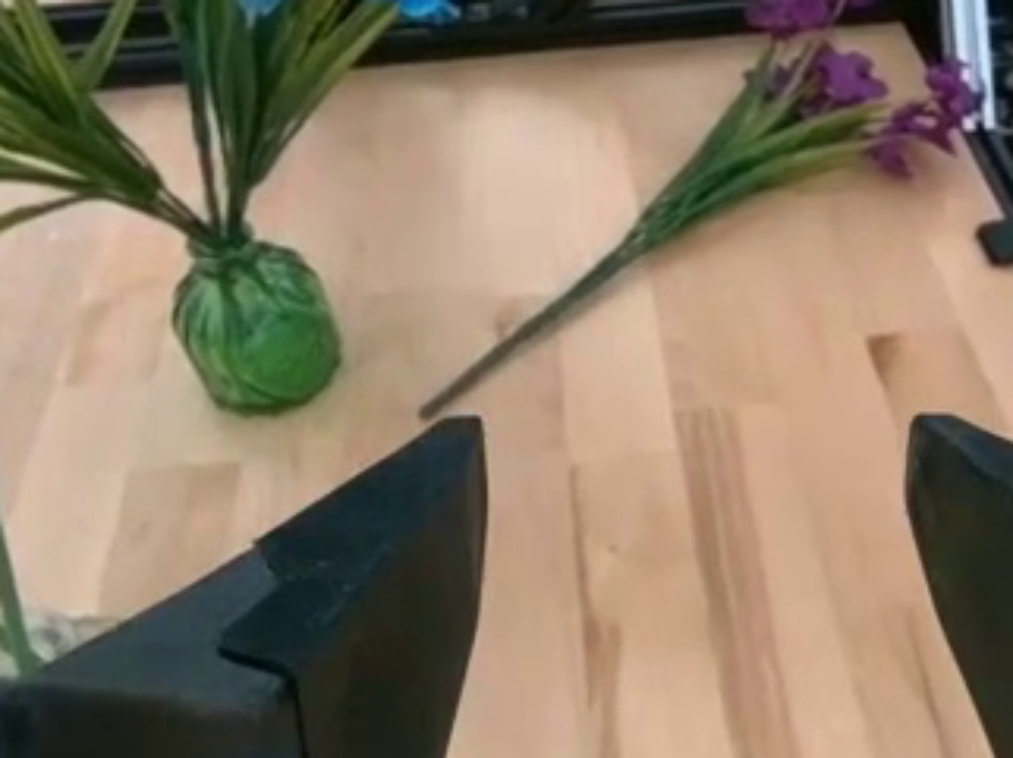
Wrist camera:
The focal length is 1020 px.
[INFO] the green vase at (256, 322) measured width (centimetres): 6
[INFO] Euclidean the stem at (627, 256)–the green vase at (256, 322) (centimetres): 18
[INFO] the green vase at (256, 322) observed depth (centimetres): 42
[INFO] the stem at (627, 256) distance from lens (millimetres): 505
